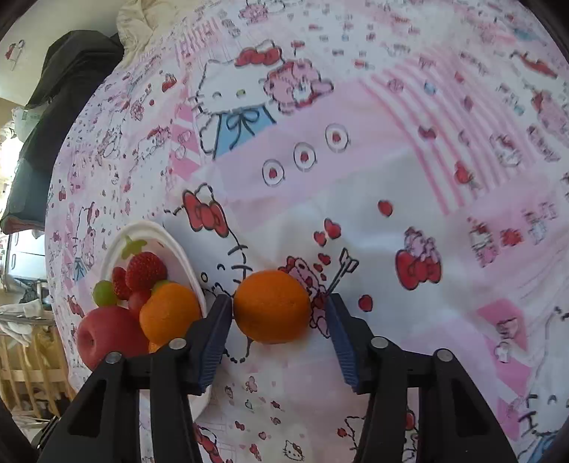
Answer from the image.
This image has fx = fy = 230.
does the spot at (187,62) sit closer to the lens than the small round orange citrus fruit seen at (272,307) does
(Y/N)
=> N.
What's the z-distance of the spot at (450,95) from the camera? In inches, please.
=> 3.6
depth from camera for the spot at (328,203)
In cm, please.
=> 12.2
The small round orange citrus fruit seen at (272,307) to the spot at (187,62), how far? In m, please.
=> 0.319
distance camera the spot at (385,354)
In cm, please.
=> 6.7
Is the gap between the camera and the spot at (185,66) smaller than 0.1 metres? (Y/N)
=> N.
